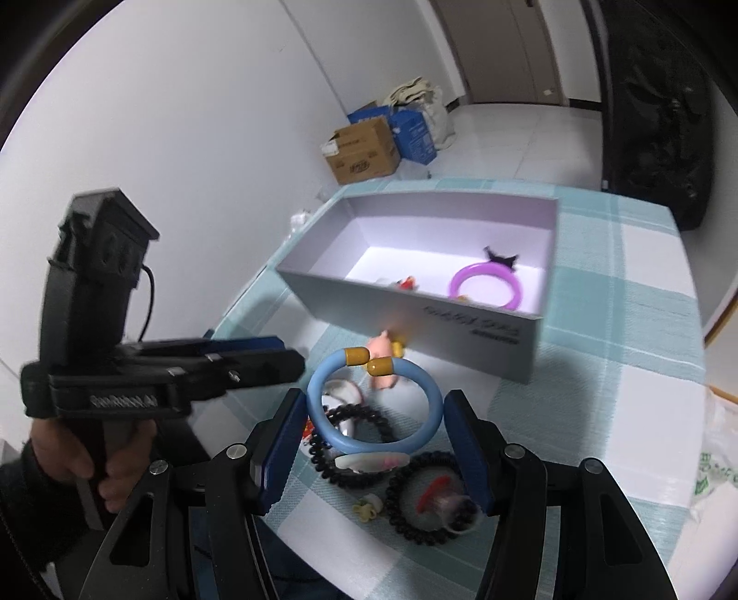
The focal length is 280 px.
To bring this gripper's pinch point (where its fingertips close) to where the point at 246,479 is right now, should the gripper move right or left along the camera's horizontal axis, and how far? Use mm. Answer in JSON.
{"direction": "left", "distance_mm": 38}

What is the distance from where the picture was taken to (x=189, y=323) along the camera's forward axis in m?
0.871

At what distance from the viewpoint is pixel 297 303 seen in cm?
26.7

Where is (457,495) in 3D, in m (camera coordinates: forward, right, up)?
(0.116, 0.039, -0.085)

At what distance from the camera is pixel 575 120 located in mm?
1167

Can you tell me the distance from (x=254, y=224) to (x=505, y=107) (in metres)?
2.030

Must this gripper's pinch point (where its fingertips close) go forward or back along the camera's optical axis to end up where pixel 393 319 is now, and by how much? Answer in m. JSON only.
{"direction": "forward", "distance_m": 0.035}

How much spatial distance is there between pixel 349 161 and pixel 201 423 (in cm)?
110.4

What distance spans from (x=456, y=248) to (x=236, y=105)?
3.471 ft

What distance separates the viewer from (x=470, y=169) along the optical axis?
1.122 metres

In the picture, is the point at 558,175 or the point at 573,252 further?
the point at 558,175

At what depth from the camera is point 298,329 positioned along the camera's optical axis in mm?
245

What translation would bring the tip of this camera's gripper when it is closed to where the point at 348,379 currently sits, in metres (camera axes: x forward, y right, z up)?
(0.064, -0.021, -0.005)

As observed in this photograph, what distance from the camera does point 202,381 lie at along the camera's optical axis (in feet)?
0.332

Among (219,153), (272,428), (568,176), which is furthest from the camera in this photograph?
(568,176)

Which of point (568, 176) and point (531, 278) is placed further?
point (568, 176)

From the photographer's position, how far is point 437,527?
11.4 centimetres

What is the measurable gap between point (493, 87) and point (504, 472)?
8.583 ft

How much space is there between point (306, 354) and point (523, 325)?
6.57 inches

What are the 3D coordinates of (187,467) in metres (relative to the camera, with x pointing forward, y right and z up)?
(0.064, -0.059, -0.045)

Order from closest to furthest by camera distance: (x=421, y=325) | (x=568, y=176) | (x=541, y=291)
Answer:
(x=421, y=325), (x=541, y=291), (x=568, y=176)

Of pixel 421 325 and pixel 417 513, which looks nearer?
pixel 417 513

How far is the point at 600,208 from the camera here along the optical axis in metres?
0.195

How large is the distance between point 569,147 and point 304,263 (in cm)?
151.8

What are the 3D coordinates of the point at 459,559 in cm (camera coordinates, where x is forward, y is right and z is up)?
(9.9, 4.0, -11.7)

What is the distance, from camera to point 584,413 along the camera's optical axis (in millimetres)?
118

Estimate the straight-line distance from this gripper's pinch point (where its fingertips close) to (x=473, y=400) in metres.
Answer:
0.059
